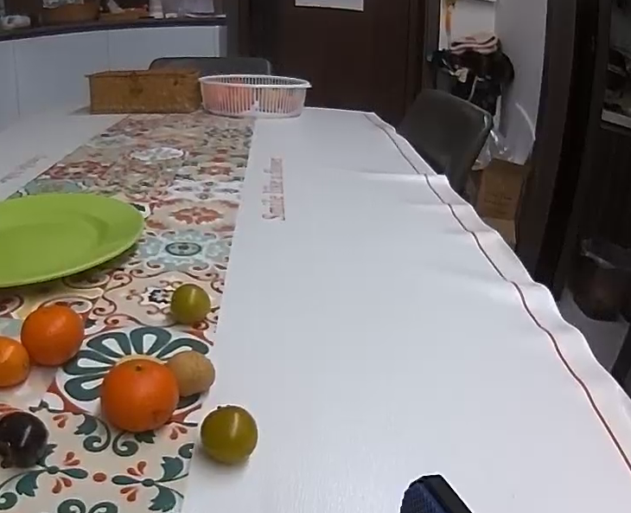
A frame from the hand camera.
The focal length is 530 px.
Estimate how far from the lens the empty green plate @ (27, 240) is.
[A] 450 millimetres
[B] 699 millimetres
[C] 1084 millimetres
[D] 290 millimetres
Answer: A
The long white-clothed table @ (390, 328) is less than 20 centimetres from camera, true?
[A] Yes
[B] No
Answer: B
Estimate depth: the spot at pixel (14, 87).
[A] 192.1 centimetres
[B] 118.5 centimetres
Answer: A
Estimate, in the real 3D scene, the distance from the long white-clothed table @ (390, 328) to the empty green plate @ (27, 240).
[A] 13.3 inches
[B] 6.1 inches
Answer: A
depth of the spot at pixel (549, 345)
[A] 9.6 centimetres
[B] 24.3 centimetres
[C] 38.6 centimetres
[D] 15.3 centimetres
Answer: C
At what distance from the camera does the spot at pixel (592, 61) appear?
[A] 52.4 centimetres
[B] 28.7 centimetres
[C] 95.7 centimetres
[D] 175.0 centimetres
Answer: D
